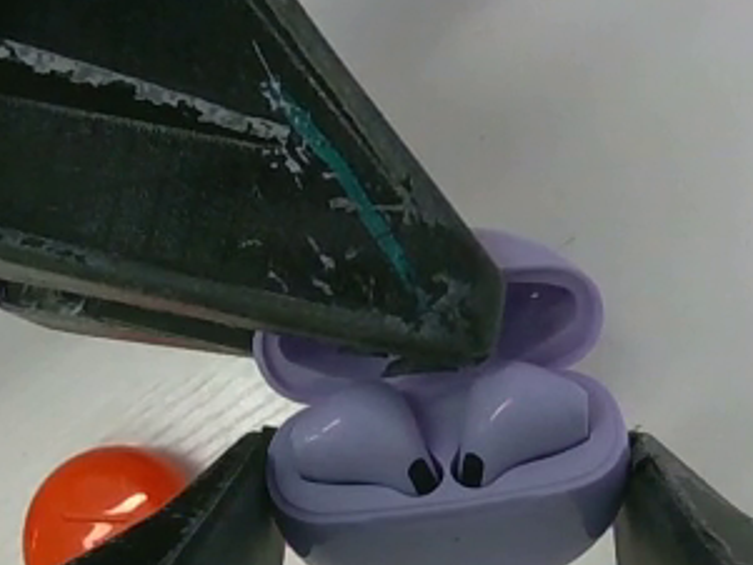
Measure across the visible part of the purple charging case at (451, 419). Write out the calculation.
Physical size ≈ 4.5 cm
Edges: (269, 456), (605, 389)
Size in pixels = √((605 - 269)² + (456 - 389)²) = 343 px
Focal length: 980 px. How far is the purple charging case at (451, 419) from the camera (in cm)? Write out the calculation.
Distance = focal length × physical size / size in pixels = 980 × 4.5 / 343 = 12.9 cm
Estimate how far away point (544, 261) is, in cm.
12.9
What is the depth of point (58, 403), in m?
0.280
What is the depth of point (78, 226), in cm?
11.6
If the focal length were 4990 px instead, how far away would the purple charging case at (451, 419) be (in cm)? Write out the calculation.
Distance = focal length × physical size / size in pixels = 4990 × 4.5 / 343 = 65.5 cm
